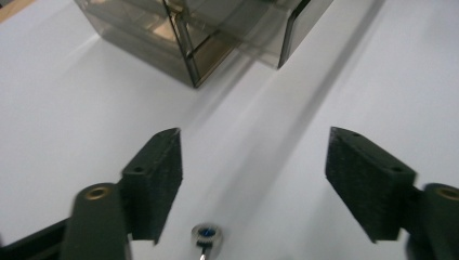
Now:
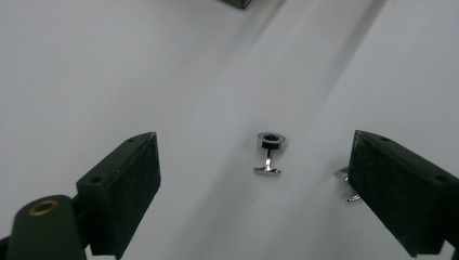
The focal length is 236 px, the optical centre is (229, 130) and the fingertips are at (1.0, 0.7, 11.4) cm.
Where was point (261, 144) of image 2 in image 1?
[194, 241]
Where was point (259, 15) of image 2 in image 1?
[210, 95]
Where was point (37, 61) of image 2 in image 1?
out of view
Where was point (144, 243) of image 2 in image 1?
out of view
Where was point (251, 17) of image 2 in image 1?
[203, 97]
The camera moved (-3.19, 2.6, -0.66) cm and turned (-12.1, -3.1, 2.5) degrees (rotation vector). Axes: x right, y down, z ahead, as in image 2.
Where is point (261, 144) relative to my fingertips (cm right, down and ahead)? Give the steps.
Match in image 1: (194, 241)
Lens distortion: small
With the camera's turn undone = (194, 241) rotated by (12.1, 3.1, -2.5) degrees = (212, 185)
Shift in x = 212 - 261 = -49 px
Pixels from centre = 212 - 229 = -17 px
Depth = (focal length * move right - pixels from centre * move ahead) / shift = (236 * (-3.19) - (-17) * (-0.66)) / (-49) = (-752.84 - 11.22) / (-49) = -764.06 / (-49) = 15.6 cm
Right of the camera = (x - centre x) * depth / focal length = (261 - 229) * 15.6 / 236 = 2.1 cm
Down from the camera = (y - centre y) * depth / focal length = (144 - 130) * 15.6 / 236 = 0.9 cm
Offset = (right, down, depth) - fingertips = (2.1, 0.9, 15.6) - (1.0, 0.7, 11.4) = (1.1, 0.2, 4.2) cm
Between the fingers? no
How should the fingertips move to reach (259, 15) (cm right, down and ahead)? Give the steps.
Match in image 1: (210, 95)
Lens distortion: small
With the camera's turn undone = (210, 95) rotated by (12.1, 3.1, -2.5) degrees = (219, 42)
Shift in x = 219 - 259 = -40 px
Pixels from centre = 219 - 229 = -10 px
Depth = (focal length * move right - pixels from centre * move ahead) / shift = (236 * (-3.19) - (-10) * (-0.66)) / (-40) = (-752.84 - 6.6) / (-40) = -759.44 / (-40) = 19.0 cm
Right of the camera = (x - centre x) * depth / focal length = (259 - 229) * 19.0 / 236 = 2.4 cm
Down from the camera = (y - centre y) * depth / focal length = (15 - 130) * 19.0 / 236 = -9.3 cm
Offset = (right, down, depth) - fingertips = (2.4, -9.3, 19.0) - (1.0, 0.7, 11.4) = (1.4, -10.0, 7.6) cm
Between the fingers? no
